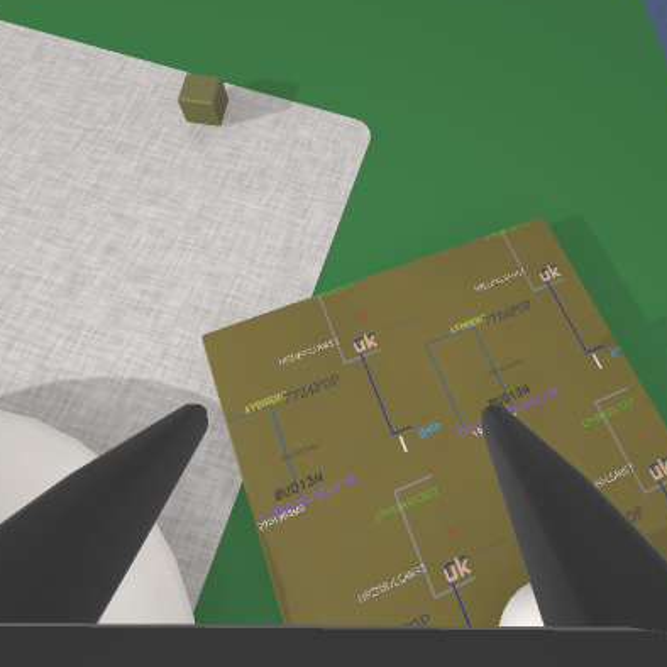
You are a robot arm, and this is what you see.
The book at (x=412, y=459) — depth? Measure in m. 0.193
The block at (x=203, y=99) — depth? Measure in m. 0.238
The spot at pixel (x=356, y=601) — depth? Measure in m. 0.181
